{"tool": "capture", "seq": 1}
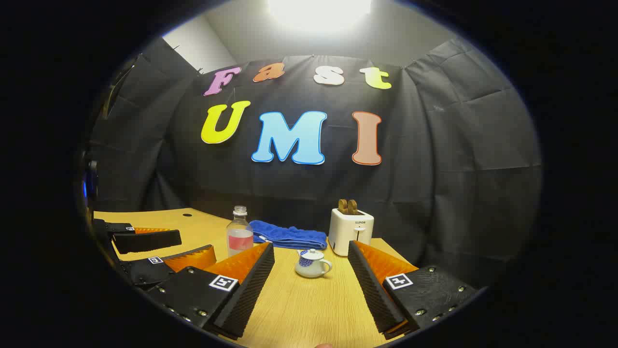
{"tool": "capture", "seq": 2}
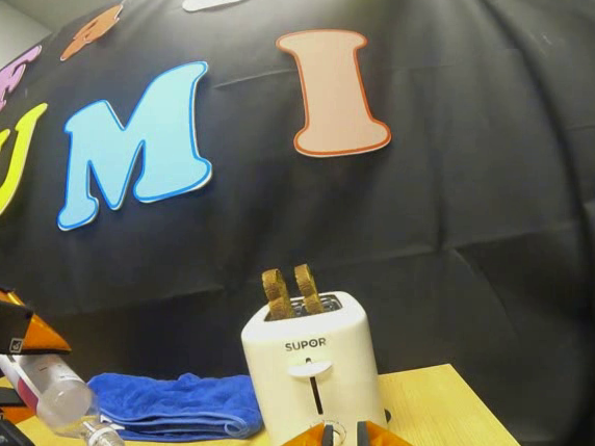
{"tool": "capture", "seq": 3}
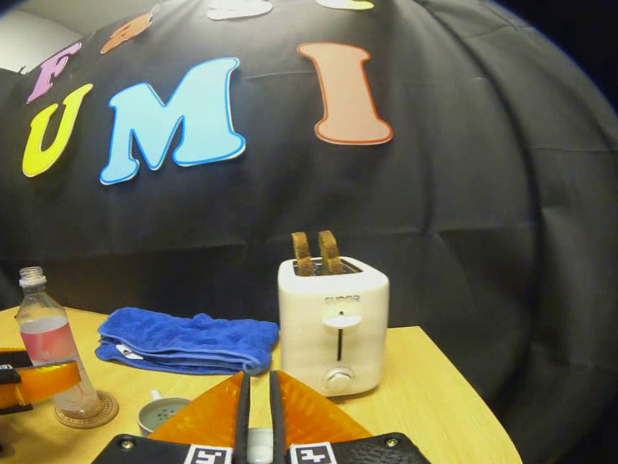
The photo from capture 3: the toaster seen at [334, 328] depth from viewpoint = 0.250 m
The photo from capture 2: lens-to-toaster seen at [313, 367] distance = 0.254 m
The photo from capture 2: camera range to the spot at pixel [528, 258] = 0.394 m
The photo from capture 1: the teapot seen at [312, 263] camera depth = 0.322 m
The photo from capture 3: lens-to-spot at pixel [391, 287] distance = 0.492 m
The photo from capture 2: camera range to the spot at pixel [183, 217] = 0.522 m
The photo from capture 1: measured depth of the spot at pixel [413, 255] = 0.523 m
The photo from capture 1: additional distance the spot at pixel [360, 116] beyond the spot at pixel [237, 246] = 0.454 m
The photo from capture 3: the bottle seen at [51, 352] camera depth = 0.130 m
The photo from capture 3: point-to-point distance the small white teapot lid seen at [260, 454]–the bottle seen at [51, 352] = 0.239 m
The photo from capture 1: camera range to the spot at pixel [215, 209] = 0.724 m
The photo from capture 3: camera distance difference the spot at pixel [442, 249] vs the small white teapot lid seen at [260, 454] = 0.422 m
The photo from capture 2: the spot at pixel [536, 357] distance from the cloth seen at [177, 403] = 0.541 m
